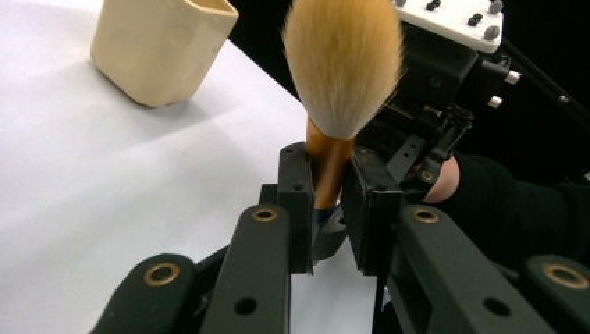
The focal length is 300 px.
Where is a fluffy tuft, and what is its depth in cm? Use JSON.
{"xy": [344, 59], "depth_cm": 7.1}
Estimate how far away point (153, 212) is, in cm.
22.0
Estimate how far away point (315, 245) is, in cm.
12.4
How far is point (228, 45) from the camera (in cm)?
51.0
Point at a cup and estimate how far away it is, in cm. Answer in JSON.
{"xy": [163, 46], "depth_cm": 24.8}
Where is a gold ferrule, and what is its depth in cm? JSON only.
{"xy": [327, 159], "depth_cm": 9.2}
